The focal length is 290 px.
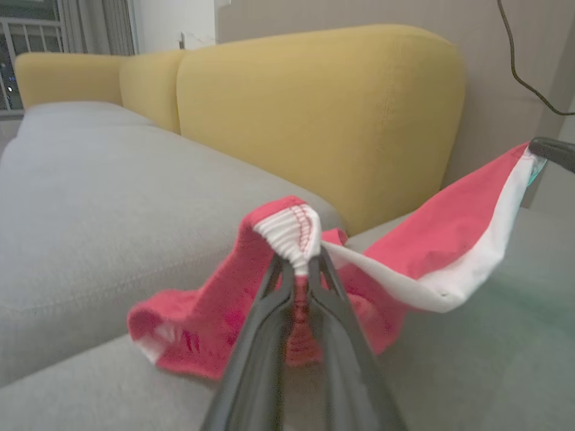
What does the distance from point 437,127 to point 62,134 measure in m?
1.087

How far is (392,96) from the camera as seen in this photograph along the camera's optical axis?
0.532 m

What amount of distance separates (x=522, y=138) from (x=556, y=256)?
388 millimetres

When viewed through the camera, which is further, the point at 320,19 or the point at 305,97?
the point at 320,19

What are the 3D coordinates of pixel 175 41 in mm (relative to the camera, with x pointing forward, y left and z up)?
(2084, 774, 1211)

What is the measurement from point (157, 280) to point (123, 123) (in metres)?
1.210

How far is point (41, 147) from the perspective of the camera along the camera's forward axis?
79.6cm

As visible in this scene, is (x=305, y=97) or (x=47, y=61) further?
(x=47, y=61)

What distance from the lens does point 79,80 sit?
2.149 meters

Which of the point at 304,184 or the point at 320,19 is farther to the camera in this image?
the point at 320,19

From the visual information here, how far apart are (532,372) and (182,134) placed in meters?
1.437

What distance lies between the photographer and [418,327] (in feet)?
0.738

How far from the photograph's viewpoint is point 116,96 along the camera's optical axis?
2289 millimetres

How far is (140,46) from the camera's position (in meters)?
2.785

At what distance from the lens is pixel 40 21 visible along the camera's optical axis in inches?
107.30

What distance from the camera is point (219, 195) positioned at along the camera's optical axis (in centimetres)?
52.8

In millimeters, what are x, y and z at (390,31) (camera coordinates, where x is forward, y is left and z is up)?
(543, -192, 343)

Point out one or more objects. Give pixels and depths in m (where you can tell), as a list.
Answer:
- grey sofa seat (95, 209): 0.453 m
- garment (436, 239)
